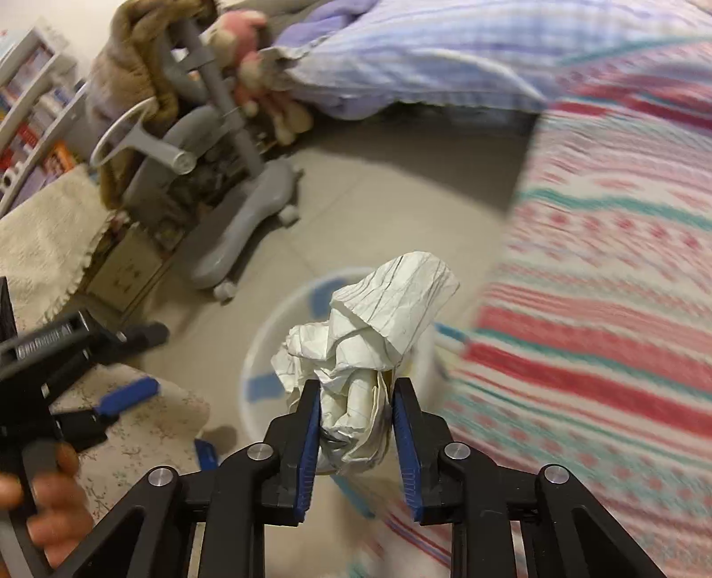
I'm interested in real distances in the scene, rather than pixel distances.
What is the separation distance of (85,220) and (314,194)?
2.803ft

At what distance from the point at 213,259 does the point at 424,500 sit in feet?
3.367

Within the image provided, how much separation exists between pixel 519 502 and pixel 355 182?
3.618ft

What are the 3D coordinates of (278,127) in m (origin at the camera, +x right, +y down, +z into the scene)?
(-0.356, -0.778, 1.311)

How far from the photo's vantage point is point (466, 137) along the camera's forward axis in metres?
0.915

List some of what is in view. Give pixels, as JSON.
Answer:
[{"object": "white plastic bin", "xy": [267, 356]}]

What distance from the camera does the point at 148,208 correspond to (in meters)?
1.328

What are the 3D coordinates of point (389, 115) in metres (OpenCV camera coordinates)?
(0.125, -0.756, 1.198)

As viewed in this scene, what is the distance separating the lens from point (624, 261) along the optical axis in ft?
0.560

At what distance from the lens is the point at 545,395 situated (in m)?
0.160

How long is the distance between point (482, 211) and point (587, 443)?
0.668 m

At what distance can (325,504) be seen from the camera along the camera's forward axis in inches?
20.30

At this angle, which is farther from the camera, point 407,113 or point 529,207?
point 407,113

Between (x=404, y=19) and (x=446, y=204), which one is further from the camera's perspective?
(x=446, y=204)

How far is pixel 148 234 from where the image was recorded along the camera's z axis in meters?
1.404

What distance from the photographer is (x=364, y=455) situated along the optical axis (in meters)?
0.095

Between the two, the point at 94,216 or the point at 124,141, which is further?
the point at 94,216

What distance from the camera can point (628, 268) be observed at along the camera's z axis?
167mm
